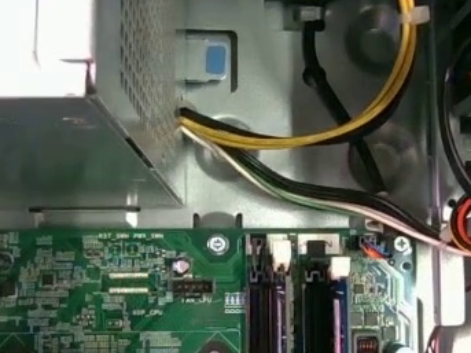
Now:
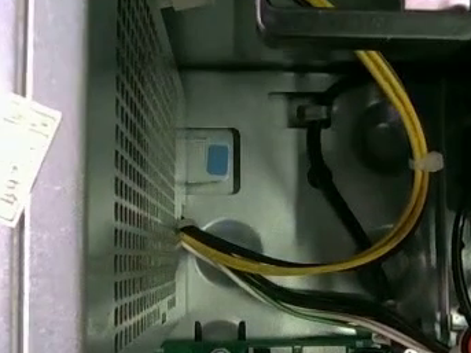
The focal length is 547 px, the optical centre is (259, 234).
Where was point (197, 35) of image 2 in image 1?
out of view
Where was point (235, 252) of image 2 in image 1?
[231, 131]
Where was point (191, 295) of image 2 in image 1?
[190, 189]
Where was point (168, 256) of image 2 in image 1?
[168, 114]
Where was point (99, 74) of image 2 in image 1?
out of view
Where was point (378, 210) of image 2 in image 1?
hidden
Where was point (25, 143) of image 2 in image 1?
out of view
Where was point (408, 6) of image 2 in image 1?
out of view
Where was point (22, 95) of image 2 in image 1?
out of view
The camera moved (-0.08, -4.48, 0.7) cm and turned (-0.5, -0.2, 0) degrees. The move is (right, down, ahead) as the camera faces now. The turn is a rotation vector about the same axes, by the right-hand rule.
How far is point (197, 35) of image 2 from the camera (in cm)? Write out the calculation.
Same point in image 1: out of view, so can't triangulate
Depth by eye ≈ 18.1 cm
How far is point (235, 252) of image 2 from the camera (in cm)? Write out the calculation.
Same point in image 1: (231, 131)
Lens distortion: small
With the camera's turn undone = (231, 131) rotated by (0.5, 0.2, 0) degrees = (233, 126)
Parallax in y = 126 - 252 = -126 px
Pixels from centre = 126 - 234 = -108 px
Depth = (focal length · move down - pixels from centre · move ahead) / parallax = (547 · (-4.48) - (-108) · 0.7) / (-126) = (-2450.56 - (-75.6)) / (-126) = -2374.96 / (-126) = 18.8 cm
